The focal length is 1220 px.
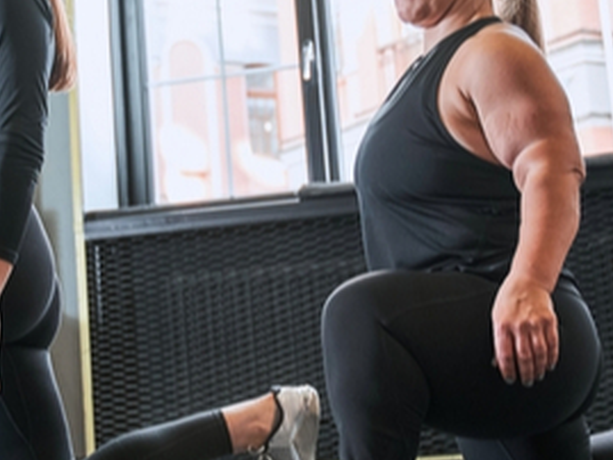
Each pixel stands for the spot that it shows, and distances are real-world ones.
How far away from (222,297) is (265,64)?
0.78 metres

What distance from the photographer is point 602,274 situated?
300 centimetres

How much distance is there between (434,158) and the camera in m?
1.29

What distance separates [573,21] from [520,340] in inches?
97.1

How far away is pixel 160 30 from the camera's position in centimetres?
367

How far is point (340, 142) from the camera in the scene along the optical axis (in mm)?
3507

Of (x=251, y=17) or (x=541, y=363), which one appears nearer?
(x=541, y=363)

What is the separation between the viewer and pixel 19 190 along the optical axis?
143cm

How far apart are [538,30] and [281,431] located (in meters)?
0.79

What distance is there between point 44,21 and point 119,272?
1.78 metres

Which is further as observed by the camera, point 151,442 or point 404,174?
point 151,442

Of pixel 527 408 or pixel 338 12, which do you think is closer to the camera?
pixel 527 408

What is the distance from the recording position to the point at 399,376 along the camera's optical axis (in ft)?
3.90

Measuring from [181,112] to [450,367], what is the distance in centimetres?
253

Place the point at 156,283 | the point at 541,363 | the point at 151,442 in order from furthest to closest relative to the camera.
the point at 156,283, the point at 151,442, the point at 541,363

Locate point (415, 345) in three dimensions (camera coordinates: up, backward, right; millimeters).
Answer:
(-110, -1194, 105)

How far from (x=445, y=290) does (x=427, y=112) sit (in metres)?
0.20

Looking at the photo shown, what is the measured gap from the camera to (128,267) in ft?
10.7

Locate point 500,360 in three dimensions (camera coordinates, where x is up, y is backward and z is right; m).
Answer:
(-0.12, -1.15, 0.18)

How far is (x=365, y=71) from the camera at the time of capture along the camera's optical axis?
3.55 m

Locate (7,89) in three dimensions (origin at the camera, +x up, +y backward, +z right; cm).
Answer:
(17, -146, -36)

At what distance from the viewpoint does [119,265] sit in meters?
3.27

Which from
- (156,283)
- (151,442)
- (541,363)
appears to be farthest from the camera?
(156,283)
